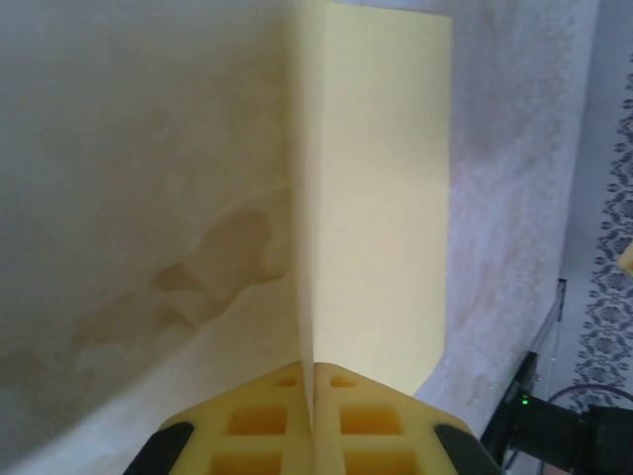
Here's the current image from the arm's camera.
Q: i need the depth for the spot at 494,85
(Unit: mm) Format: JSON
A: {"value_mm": 248}
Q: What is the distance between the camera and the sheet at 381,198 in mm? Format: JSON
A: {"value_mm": 168}
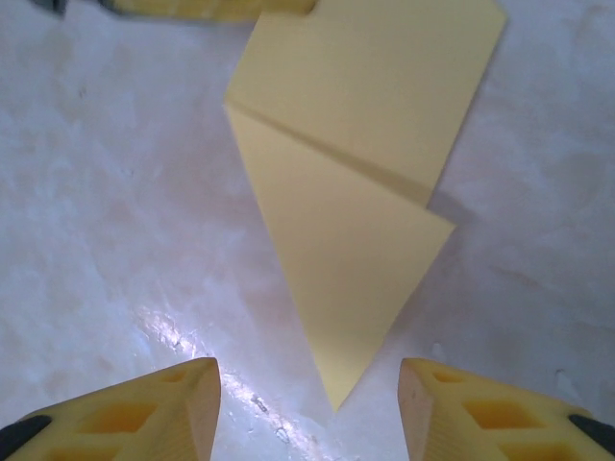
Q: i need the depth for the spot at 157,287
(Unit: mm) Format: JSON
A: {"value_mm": 191}
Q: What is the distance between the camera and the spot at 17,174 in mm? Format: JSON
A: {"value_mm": 213}
